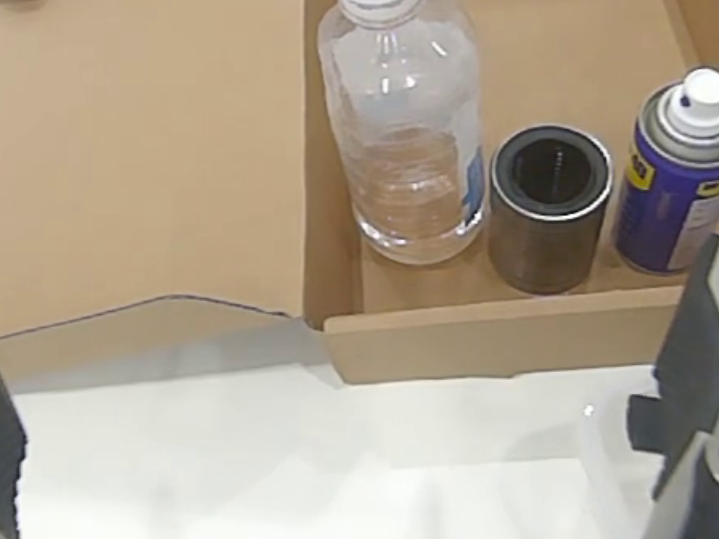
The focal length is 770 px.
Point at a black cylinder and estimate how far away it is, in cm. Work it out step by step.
Pixel: (549, 206)
Opposite edges: (489, 207), (605, 213)
Size in pixels = √((605 − 489)² + (213 − 207)²) = 116 px
True size ≈ 4.7 cm
Depth = focal length × true size / size in pixels = 770 × 4.7 / 116 = 31.2 cm
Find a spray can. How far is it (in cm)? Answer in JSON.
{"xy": [687, 176], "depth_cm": 29.5}
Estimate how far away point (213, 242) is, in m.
0.358
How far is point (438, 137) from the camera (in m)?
0.318
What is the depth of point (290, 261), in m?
0.333
